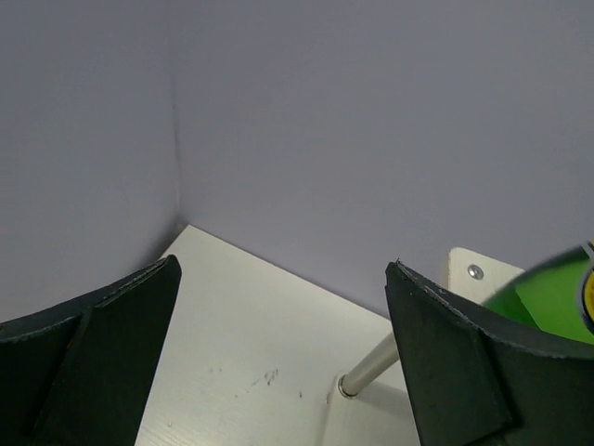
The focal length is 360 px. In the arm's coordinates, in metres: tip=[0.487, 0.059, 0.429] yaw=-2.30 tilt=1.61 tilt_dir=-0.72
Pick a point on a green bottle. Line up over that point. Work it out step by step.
Green bottle: at (549, 297)
Where the gripper would land: below the picture
Error right in the picture ≈ 0.098 m
Error up in the picture ≈ -0.015 m (measured parallel to the ground, though from here the point appears above the landing spot)
Picture right, in the arm's axes = (cos(yaw), sin(yaw)) = (cos(-2.30), sin(-2.30)) = (-0.666, -0.746)
Picture up, in the arm's axes = (-sin(yaw), cos(yaw)) = (0.746, -0.666)
Move = error right × picture right + error up × picture up = 0.098 × (-0.666, -0.746) + (-0.015) × (0.746, -0.666) = (-0.076, -0.063) m
Goal = tip + move = (0.487, 0.059) + (-0.076, -0.063) = (0.411, -0.004) m
Distance to move = √((-0.076)² + (-0.063)²) = 0.099 m
Already lined up (within 0.02 m)? 0.099 ≥ 0.02, so no
